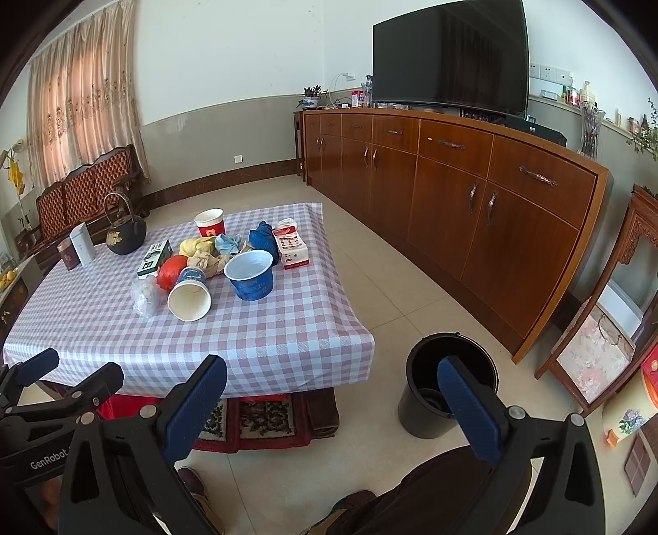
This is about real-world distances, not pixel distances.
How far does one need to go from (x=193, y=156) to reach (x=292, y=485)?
291.0cm

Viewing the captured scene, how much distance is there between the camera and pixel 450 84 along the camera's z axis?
0.885 metres

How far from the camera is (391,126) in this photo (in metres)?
1.054

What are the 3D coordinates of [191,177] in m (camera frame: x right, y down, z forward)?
(-1.562, -1.182, 2.325)

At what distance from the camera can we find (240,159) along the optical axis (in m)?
2.455

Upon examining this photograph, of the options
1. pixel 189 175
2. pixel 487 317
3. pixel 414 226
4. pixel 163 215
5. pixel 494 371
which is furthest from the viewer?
pixel 189 175

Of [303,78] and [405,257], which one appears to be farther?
[303,78]

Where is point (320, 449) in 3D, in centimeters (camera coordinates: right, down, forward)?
(-3.2, 45.9, 59.0)

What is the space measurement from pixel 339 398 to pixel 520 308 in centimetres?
70.0

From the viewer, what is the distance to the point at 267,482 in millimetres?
504

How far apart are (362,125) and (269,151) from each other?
1654 mm

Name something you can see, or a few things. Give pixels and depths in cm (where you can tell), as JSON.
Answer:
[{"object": "blue bowl", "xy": [251, 275]}, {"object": "tipped paper cup", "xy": [190, 294], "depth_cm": 36.0}, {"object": "long wooden sideboard", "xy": [473, 198], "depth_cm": 79.0}, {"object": "black bin", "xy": [423, 411], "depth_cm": 49.8}]

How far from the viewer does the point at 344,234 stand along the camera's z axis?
1.539 meters

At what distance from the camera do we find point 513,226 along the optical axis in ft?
2.190

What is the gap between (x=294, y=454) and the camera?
576mm

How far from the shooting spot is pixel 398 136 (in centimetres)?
103.6

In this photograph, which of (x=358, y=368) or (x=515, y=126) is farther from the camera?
(x=515, y=126)

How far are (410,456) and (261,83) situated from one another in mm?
3160
